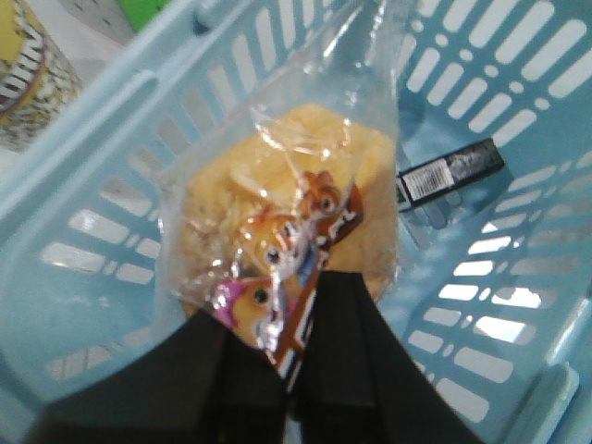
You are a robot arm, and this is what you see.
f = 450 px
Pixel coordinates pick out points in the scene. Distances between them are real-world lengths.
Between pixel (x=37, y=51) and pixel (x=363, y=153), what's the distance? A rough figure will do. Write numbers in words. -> Two hundred eighty millimetres.
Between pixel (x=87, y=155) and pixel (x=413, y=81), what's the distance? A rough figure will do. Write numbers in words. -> Two hundred forty-four millimetres.
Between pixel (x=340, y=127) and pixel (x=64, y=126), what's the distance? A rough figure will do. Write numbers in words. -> One hundred seventeen millimetres.
